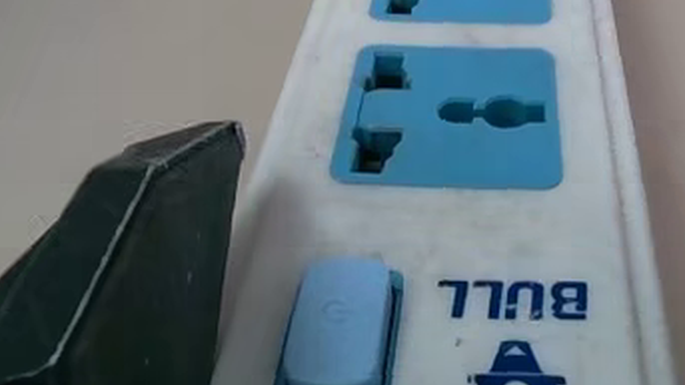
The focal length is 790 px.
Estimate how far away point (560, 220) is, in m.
0.103
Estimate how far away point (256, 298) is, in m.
0.093
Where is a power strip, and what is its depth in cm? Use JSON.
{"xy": [446, 322], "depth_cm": 9.0}
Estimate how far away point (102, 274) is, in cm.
6.2
